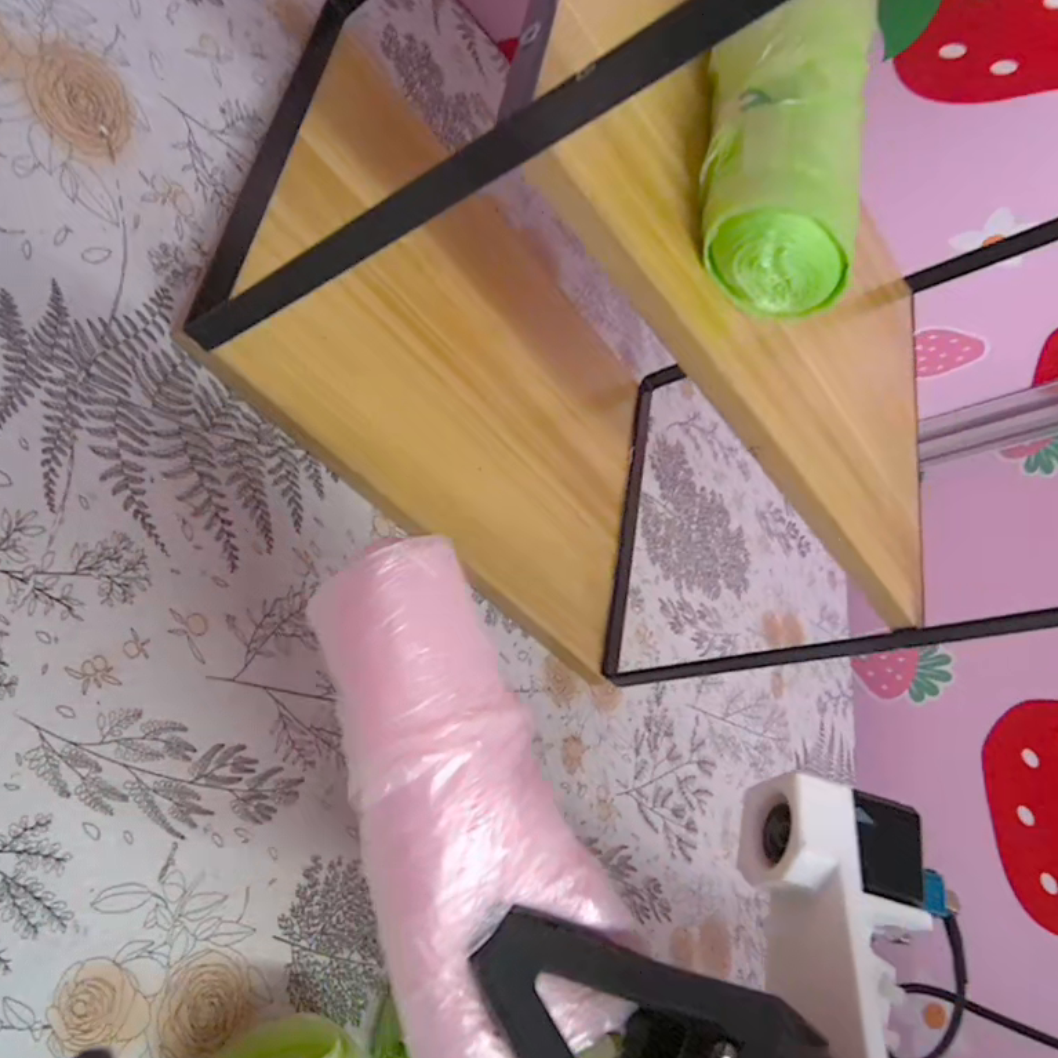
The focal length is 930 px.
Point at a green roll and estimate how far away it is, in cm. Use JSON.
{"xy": [788, 75], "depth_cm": 28.7}
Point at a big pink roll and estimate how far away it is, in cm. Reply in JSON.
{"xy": [465, 840], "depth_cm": 23.7}
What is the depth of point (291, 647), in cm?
36.3
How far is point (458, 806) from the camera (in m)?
0.239
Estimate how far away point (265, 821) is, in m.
0.341
